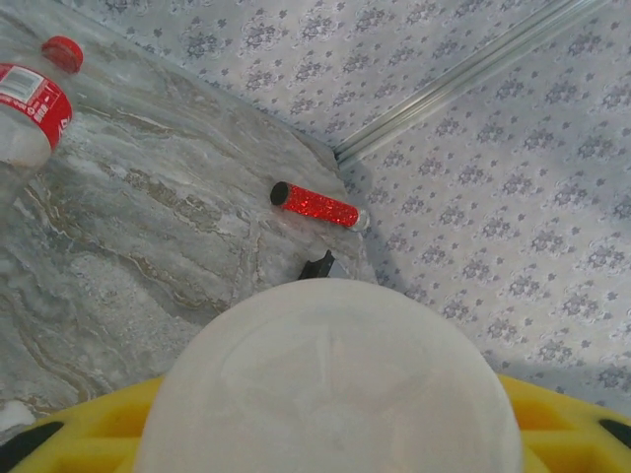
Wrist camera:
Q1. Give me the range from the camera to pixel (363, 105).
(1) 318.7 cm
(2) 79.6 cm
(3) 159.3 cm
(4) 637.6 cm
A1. 2

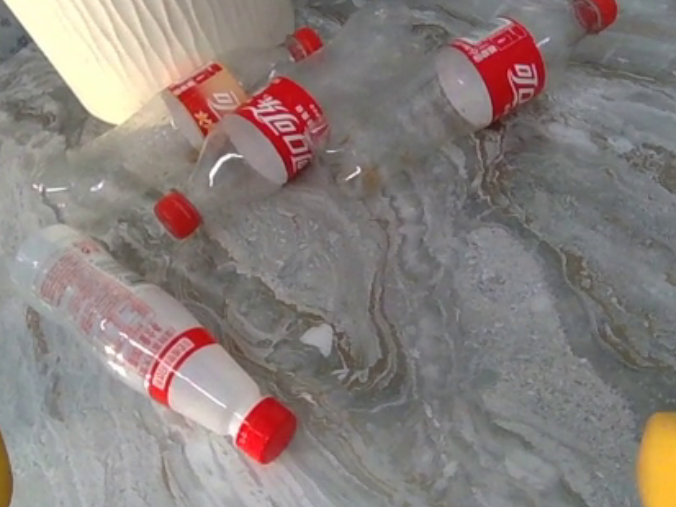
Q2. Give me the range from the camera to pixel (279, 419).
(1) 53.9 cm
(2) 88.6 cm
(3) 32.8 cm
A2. 3

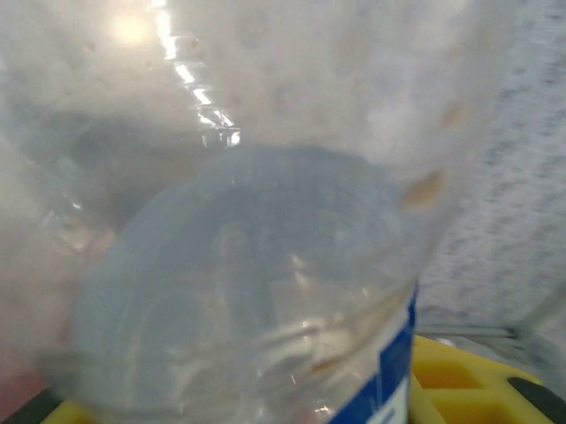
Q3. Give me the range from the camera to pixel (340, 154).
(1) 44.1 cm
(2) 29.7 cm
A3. 1

